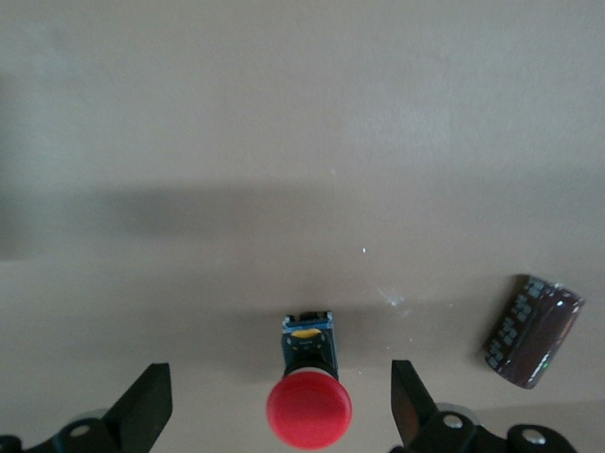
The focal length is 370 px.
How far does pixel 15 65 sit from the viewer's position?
0.697ft

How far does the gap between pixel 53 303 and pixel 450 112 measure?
27.1 cm

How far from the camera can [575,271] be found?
0.742ft

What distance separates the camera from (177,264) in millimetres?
232

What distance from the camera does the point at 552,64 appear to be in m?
0.204

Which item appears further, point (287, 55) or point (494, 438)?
point (287, 55)

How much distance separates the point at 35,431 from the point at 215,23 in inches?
11.54

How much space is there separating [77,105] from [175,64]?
0.063 meters

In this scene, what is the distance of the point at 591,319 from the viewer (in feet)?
0.761

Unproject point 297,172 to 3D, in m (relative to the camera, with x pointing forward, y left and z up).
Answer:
(0.219, 0.003, 0.032)

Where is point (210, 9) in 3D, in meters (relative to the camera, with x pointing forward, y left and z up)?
(0.204, 0.050, 0.119)

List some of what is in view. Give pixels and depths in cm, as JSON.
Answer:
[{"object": "red button", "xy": [308, 410], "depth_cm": 16.6}]

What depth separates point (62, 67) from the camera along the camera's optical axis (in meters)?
0.212

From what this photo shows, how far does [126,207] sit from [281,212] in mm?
94

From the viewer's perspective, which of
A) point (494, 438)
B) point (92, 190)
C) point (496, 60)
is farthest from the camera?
point (92, 190)

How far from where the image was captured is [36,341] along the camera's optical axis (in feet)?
0.803

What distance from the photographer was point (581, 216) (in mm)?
220

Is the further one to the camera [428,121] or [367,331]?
[367,331]
